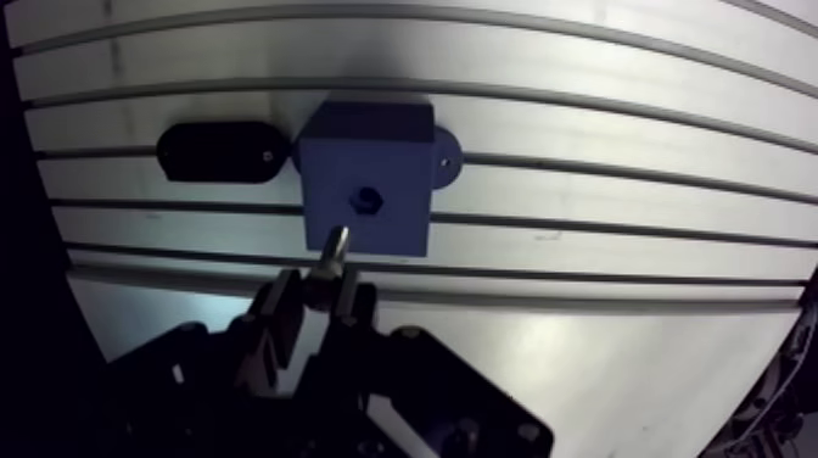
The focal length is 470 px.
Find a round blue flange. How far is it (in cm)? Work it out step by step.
Position in the image: (453, 152)
Opposite edges: (448, 132), (448, 184)
Span in the image = 184 - 132 = 52 px
Actual span ≈ 3.6 cm
Depth = focal length × actual span / span in the image = 470 × 3.6 / 52 = 32.5 cm
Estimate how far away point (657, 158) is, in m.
0.312
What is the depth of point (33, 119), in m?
0.309
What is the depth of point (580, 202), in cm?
33.8
